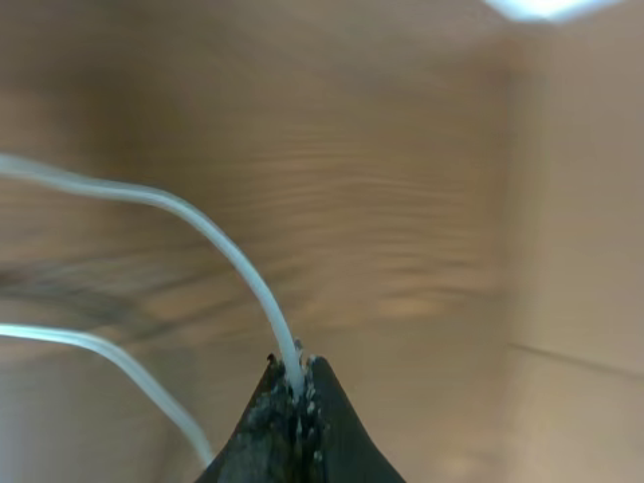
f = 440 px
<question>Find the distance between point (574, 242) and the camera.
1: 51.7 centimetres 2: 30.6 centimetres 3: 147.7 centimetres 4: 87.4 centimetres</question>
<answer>1</answer>
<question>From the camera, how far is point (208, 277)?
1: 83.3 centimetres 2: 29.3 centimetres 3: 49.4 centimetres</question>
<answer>2</answer>
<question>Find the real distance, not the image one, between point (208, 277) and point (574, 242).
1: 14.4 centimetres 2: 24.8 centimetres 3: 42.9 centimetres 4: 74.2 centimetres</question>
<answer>3</answer>
